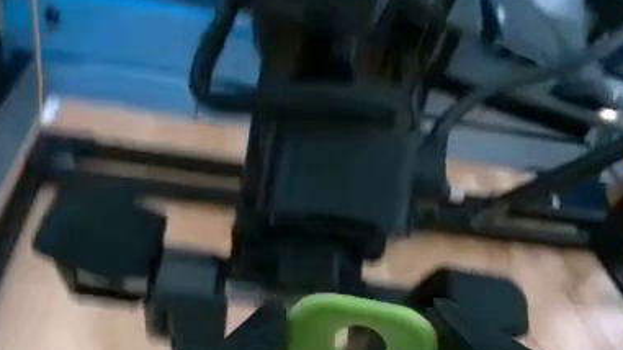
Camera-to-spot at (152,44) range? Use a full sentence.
From the viewpoint of this photo, the spot at (152,44) is 272.2 centimeters away.

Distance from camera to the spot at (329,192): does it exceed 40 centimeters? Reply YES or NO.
NO

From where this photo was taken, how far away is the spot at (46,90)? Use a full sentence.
The distance between the lens and the spot at (46,90) is 217.5 centimeters.

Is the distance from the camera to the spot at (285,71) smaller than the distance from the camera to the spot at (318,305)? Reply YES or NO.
NO

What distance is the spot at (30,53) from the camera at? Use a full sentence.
Relative to the camera, the spot at (30,53) sits at a depth of 242.6 centimeters.

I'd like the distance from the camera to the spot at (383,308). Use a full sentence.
The camera sees the spot at (383,308) at a depth of 9.1 centimeters.

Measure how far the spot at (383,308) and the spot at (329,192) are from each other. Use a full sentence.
The real-world distance between the spot at (383,308) and the spot at (329,192) is approximately 8.3 centimeters.

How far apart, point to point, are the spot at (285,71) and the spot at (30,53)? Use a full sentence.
The distance of the spot at (285,71) from the spot at (30,53) is about 260.1 centimeters.

